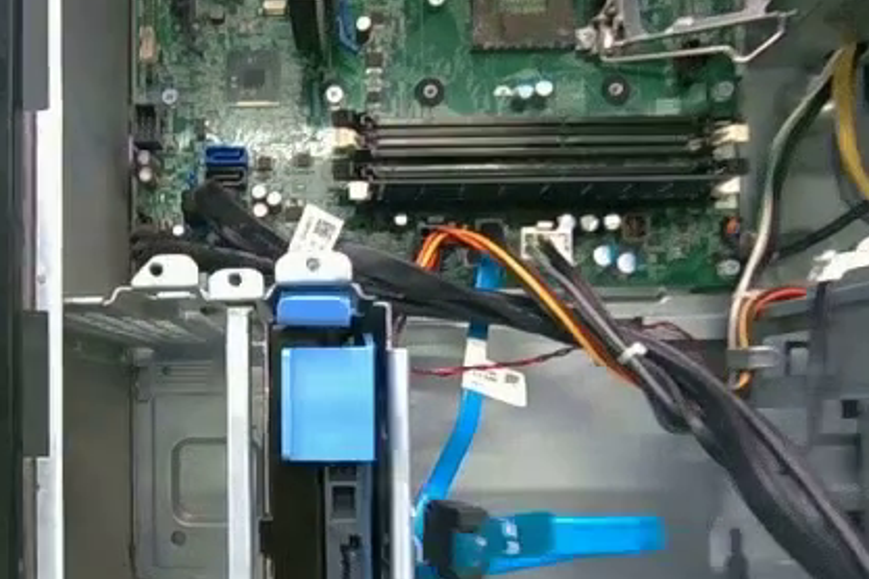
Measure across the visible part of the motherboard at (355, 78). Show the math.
True size ≈ 24.5 cm
Opposite edges: (134, 78), (736, 78)
Size in pixels = 736 − 134 = 602 px
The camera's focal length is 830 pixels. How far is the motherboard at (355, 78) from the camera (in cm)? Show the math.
Depth = focal length × true size / size in pixels = 830 × 24.5 / 602 = 33.8 cm
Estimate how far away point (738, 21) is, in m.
0.312
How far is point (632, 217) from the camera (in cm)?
32.5
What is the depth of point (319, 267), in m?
0.190
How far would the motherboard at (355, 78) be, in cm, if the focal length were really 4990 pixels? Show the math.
Depth = focal length × true size / size in pixels = 4990 × 24.5 / 602 = 203.1 cm
